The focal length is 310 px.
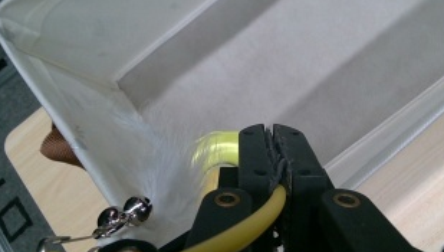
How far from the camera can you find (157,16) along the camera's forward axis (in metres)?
0.393

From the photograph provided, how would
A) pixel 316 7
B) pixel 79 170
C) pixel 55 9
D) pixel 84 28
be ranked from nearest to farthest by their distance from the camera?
1. pixel 55 9
2. pixel 84 28
3. pixel 316 7
4. pixel 79 170

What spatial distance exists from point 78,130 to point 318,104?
0.271 metres

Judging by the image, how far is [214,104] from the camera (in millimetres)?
409

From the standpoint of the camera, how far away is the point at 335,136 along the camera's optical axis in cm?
37.6

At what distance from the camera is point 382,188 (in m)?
0.364

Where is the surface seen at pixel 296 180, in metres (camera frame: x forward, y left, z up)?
(0.082, -0.020, -0.015)

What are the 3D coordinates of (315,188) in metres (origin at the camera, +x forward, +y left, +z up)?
(0.081, -0.025, -0.016)

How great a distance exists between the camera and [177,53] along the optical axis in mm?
427

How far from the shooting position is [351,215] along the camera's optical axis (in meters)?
0.066

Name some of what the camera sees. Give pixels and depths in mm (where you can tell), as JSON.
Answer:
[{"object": "box", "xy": [115, 42], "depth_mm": 381}, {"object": "metal clasp", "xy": [125, 215]}, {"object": "thin yellow cord", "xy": [239, 234]}]

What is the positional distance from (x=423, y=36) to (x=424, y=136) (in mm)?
123

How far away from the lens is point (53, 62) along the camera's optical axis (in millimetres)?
309

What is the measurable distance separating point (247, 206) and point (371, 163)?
148mm

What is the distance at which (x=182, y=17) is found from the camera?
1.396 ft

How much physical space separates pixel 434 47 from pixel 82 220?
504 millimetres

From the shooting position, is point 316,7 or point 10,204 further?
point 10,204

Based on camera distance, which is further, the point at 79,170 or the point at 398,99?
the point at 79,170
